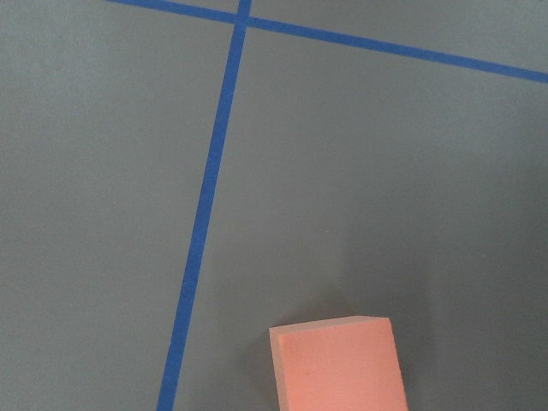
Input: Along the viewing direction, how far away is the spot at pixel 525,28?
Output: Roughly 0.345m.
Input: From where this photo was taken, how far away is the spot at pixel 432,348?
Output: It's 0.277m away.
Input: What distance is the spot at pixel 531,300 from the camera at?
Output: 0.291m from the camera.
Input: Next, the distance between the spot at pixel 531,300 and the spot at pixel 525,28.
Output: About 0.234m, straight-line.
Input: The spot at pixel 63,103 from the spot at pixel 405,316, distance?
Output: approx 0.293m
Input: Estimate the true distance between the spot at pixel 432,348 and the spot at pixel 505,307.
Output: Straight line: 0.064m.
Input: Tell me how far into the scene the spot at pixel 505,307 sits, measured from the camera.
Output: Around 0.288m.
